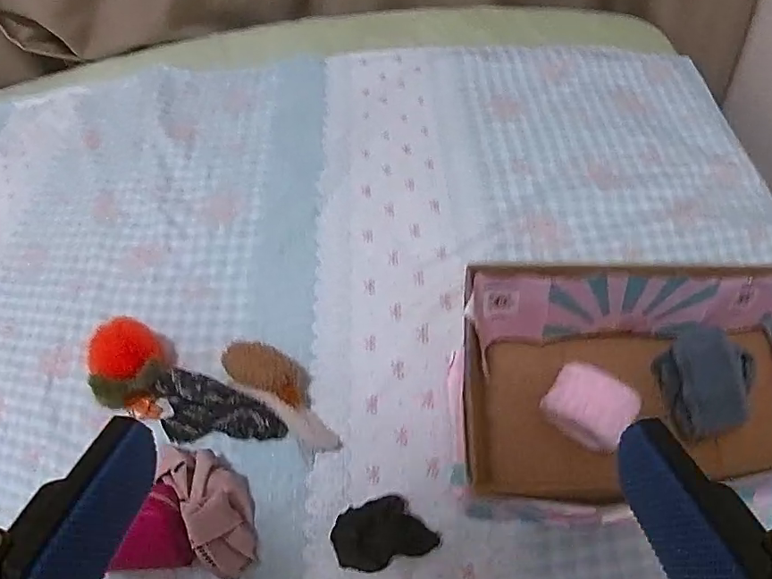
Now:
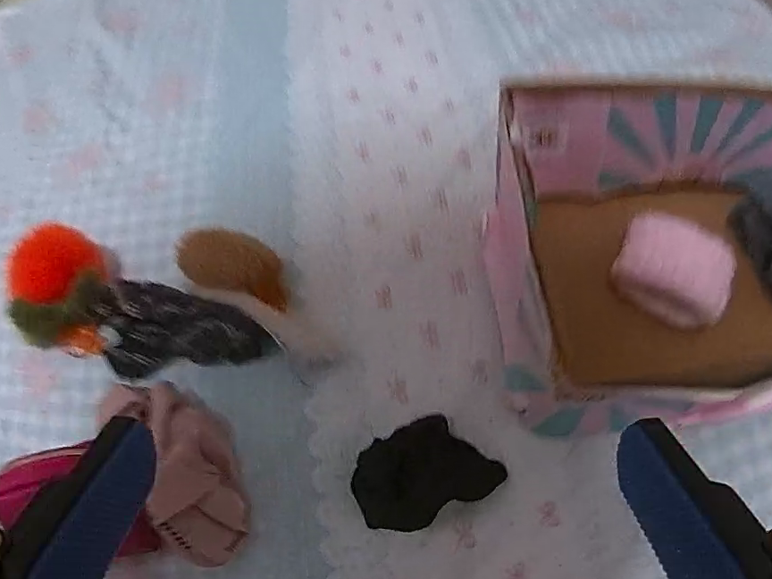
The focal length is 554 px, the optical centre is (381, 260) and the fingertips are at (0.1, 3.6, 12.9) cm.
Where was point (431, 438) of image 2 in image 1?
[390, 510]
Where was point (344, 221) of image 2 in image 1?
[349, 341]
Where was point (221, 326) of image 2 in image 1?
[251, 414]
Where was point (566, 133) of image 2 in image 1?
[518, 298]
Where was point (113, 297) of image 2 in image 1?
[171, 381]
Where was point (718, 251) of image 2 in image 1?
[626, 395]
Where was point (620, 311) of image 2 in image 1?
[544, 433]
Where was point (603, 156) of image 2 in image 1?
[547, 315]
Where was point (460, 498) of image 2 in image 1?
[406, 553]
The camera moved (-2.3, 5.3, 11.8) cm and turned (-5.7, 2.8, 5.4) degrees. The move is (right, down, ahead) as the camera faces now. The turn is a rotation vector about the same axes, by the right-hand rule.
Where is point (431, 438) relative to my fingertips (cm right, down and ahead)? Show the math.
Same point in image 1: (390, 510)
Lens distortion: large, but it mostly cancels out here
Corrected for the turn = (390, 510) rotated by (5.7, -2.8, -5.4) degrees = (383, 446)
Shift in x = 383 - 431 = -48 px
Pixels from centre = 383 - 381 = 2 px
Depth = (focal length × move right - pixels from centre × move ahead) / shift = (554 × (-2.3) - 2 × 11.8) / (-48) = (-1274.2 - 23.6) / (-48) = -1297.8 / (-48) = 27.0 cm
Right of the camera ≈ 2.5 cm
Down from the camera ≈ 9.0 cm
From the fingertips = (right, down, depth) - fingertips = (2.5, 9.0, 27.0) - (0.1, 3.6, 12.9) = (2.4, 5.4, 14.1) cm
Between the fingers? no
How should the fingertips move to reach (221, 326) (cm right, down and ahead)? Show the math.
Same point in image 1: (251, 414)
Lens distortion: too large to triangulate
Estimated depth ≈ 30.0 cm
Right of the camera ≈ -9.0 cm
Down from the camera ≈ 3.7 cm
From the fingertips = (right, down, depth) - fingertips = (-9.0, 3.7, 30.0) - (0.1, 3.6, 12.9) = (-9.1, 0.1, 17.1) cm
Between the fingers? no
